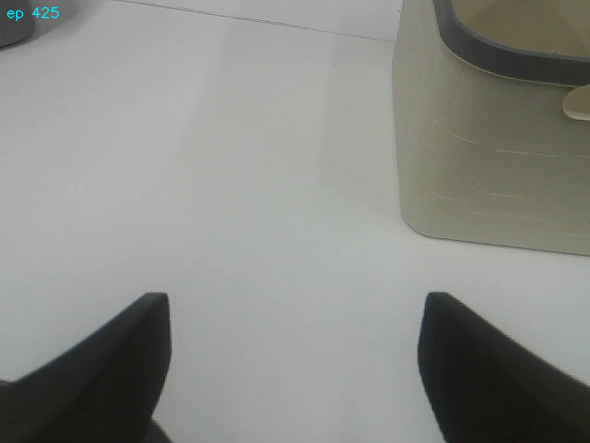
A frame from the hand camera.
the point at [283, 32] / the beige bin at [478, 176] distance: 13.7 inches
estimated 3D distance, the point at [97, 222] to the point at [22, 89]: 7.8 inches
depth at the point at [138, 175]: 18.8 inches
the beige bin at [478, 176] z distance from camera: 14.8 inches
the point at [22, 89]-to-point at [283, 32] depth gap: 3.6 inches
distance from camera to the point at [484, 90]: 12.4 inches
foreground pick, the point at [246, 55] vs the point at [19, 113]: The point at [19, 113]
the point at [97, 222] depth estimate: 17.2 inches
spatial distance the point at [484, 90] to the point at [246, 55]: 13.6 inches
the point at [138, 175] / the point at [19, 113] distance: 5.5 inches
